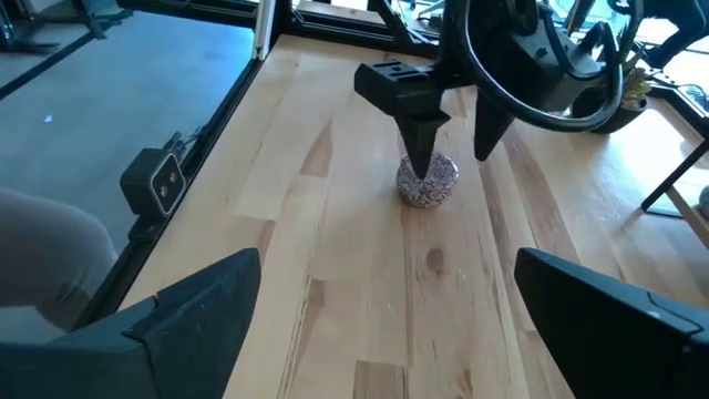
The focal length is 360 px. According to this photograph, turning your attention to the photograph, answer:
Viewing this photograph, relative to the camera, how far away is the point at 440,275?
333 mm

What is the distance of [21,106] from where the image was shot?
1.715 meters

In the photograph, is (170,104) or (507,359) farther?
(170,104)

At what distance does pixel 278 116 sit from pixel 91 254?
18.73 inches

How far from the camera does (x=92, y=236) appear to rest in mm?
660

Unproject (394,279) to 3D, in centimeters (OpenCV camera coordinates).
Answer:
(2.9, 7.1, 32.2)

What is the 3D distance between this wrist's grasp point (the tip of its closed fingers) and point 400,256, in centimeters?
23.6

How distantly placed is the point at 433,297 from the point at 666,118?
1.970 ft

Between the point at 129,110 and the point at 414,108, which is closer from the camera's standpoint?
the point at 414,108

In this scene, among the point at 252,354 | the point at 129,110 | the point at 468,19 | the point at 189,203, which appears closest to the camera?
the point at 468,19

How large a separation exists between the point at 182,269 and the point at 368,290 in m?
0.159

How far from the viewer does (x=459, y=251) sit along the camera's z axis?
35.5 centimetres

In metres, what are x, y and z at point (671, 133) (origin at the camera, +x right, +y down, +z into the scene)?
(0.509, -0.110, 0.583)

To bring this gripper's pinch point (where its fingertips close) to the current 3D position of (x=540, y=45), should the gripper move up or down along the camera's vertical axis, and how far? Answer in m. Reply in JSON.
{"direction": "up", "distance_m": 0.115}

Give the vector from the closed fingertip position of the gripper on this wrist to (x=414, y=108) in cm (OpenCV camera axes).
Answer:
(2.5, -8.0, 12.9)

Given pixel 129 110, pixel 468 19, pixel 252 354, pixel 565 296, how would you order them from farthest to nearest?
1. pixel 129 110
2. pixel 252 354
3. pixel 468 19
4. pixel 565 296

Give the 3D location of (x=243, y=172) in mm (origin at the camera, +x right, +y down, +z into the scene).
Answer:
(-129, -31, 389)

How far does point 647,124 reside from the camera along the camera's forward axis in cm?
59.2

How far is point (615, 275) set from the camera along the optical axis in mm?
360

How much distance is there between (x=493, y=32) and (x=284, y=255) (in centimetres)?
24.1

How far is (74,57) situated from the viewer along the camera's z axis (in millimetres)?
2077

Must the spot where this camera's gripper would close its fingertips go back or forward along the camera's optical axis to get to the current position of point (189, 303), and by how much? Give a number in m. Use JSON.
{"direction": "back", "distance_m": 0.039}

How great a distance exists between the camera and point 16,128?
5.292 feet

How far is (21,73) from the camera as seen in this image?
75.29 inches

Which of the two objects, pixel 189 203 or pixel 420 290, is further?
pixel 189 203

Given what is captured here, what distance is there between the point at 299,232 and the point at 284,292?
0.211 ft

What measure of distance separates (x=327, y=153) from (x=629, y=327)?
38.1 centimetres
